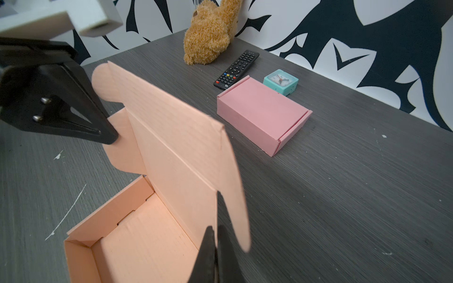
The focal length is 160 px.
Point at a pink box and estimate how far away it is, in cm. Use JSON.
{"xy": [266, 116], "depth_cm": 29.0}
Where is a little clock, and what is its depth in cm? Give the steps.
Position in the image: (279, 81)
Opposite edges: (268, 75), (294, 89)
Apparent size = sqrt((294 - 268)**2 + (89 - 75)**2) = 30 px
Real size ~ 7.0 cm
Depth = focal length * real size / apparent size = 160 * 7.0 / 30 = 37.3 cm
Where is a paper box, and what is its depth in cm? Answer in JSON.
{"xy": [137, 240], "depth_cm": 21.3}
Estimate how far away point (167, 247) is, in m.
0.207
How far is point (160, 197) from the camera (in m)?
0.230
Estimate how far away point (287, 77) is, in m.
0.387
